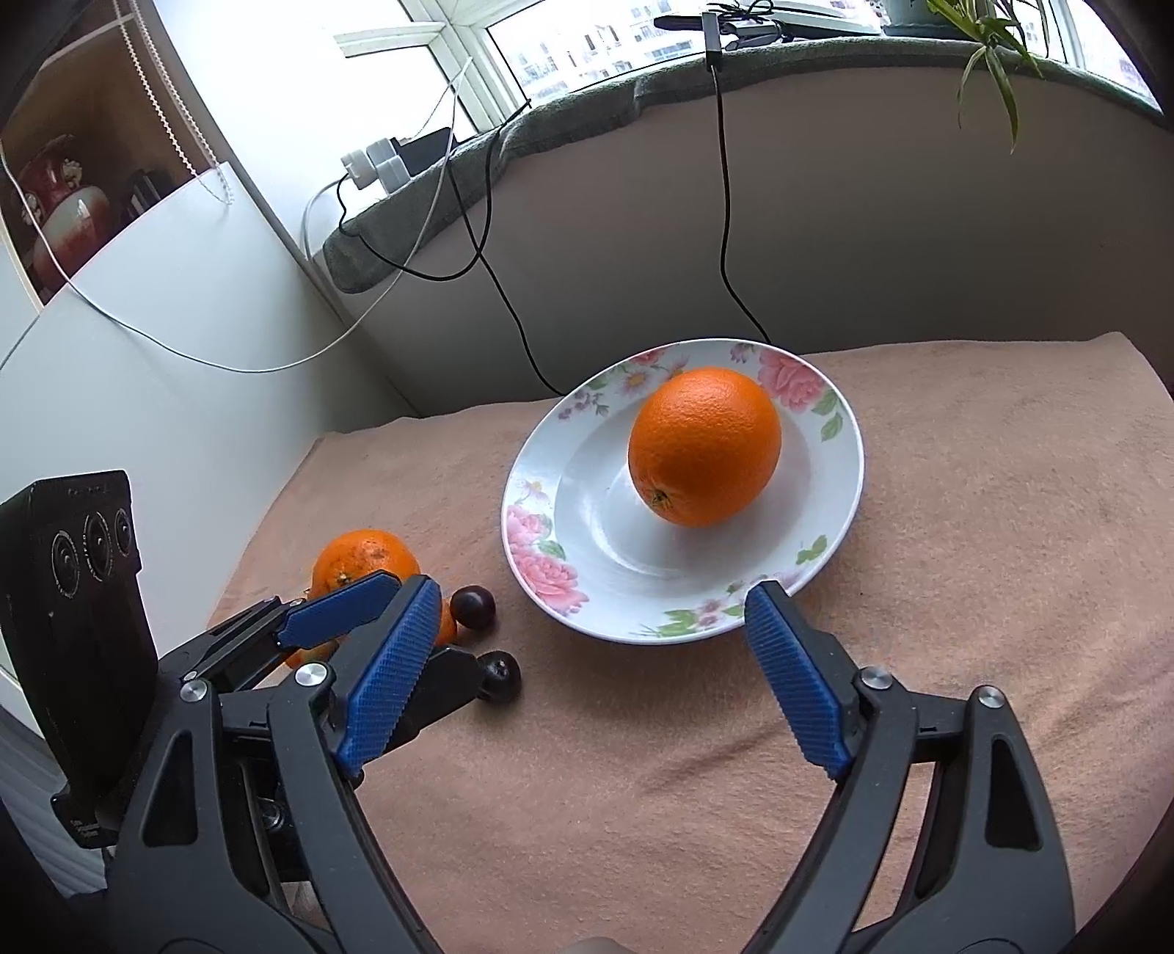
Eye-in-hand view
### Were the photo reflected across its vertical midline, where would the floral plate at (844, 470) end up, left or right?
left

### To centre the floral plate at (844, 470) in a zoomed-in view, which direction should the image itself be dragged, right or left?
left

